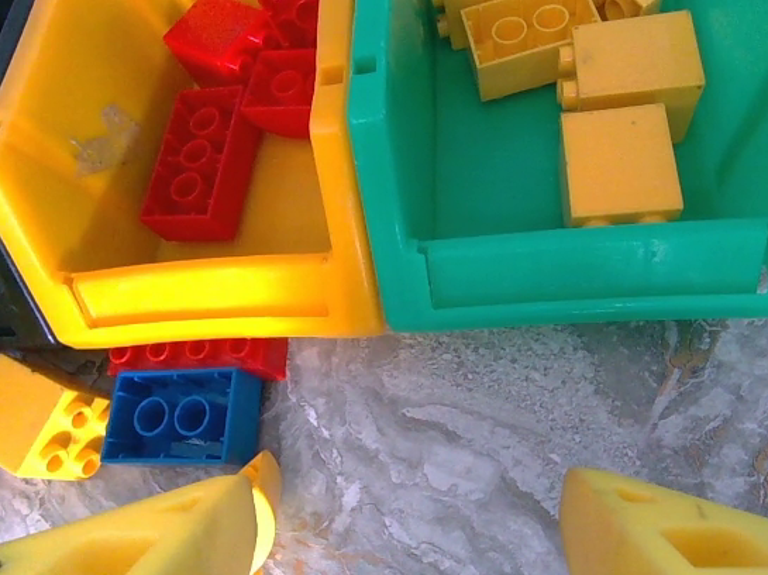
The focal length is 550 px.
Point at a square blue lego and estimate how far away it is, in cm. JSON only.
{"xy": [172, 416], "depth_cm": 18.9}
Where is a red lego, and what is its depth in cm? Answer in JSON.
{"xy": [210, 143], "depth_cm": 22.7}
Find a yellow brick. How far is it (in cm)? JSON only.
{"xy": [620, 176], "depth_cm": 16.6}
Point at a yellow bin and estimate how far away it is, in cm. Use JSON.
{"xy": [59, 171], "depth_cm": 18.9}
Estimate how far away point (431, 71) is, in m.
0.225
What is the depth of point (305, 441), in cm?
19.5
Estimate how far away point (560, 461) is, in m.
0.173
